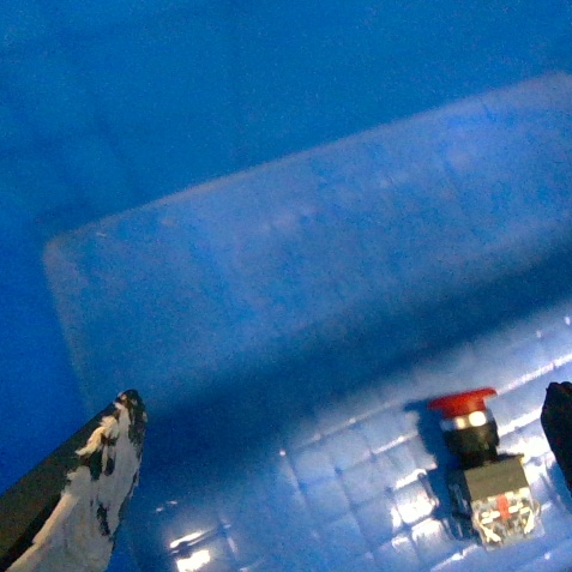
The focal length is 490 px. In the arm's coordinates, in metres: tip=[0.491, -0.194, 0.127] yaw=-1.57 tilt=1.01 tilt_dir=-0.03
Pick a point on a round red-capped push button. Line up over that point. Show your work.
Round red-capped push button: at (462, 403)
Spot straight below the gripper: (317, 495)
Offset right in the picture ~ 0.075 m
Offset up in the picture ~ 0.040 m
Picture right, in the arm's axes = (cos(yaw), sin(yaw)) = (cos(-1.57), sin(-1.57)) = (0.001, -1.000)
Picture up, in the arm's axes = (-sin(yaw), cos(yaw)) = (1.000, 0.001)
Move = offset right * picture right + offset up * picture up = 0.075 * (0.001, -1.000) + 0.040 * (1.000, 0.001) = (0.040, -0.075) m
New position = tip + move = (0.491, -0.194) + (0.040, -0.075) = (0.531, -0.269) m
Distance to move = sqrt(0.040**2 + (-0.075)**2) = 0.085 m
Lined up already (within 0.02 m)? 0.085 >= 0.02, so no
